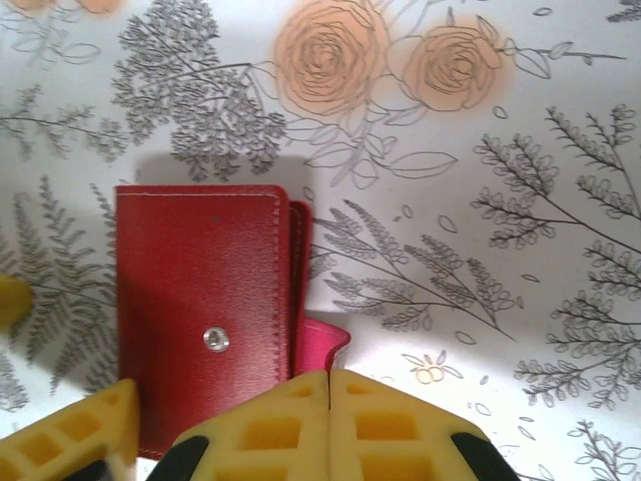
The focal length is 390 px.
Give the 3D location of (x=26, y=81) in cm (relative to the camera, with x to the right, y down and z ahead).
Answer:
(-13.5, -7.2, 17.6)

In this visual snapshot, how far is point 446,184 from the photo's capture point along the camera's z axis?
12.4cm

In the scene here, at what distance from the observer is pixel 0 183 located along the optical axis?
0.185m

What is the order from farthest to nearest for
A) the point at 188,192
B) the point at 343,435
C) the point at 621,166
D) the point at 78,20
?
1. the point at 78,20
2. the point at 188,192
3. the point at 621,166
4. the point at 343,435

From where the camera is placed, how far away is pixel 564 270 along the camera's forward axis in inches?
4.53

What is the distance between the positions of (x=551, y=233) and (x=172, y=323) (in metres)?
0.127

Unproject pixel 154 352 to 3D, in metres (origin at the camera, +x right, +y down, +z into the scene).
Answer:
(-0.062, 0.041, 0.143)

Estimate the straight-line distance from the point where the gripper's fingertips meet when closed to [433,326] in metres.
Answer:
0.049

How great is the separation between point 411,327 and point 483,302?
0.024 m

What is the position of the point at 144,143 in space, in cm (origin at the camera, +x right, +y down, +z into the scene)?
(-7.3, -3.9, 15.8)

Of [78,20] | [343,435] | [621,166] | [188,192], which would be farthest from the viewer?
[78,20]

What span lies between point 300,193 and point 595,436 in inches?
4.67

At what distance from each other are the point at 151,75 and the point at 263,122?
0.177ft

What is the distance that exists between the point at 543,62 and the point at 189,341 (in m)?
0.143

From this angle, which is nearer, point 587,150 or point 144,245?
point 587,150

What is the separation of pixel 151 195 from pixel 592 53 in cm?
14.4

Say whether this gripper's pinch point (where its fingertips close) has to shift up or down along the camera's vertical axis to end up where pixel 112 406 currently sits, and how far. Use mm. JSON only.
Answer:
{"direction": "down", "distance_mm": 20}

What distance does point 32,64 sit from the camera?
6.83 inches

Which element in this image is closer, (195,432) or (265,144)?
(195,432)

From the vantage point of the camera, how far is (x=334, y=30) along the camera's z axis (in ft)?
0.430

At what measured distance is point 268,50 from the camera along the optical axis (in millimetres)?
139

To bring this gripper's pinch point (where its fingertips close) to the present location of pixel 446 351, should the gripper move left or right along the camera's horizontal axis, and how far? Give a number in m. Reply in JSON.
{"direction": "right", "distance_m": 0.039}

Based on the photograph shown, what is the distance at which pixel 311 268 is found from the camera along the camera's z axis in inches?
5.48

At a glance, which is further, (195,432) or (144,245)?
(144,245)

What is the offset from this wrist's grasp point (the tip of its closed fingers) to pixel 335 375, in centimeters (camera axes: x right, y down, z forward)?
(0.1, -0.6, -0.7)

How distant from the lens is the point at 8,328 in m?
0.187

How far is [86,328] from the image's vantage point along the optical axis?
6.87 inches
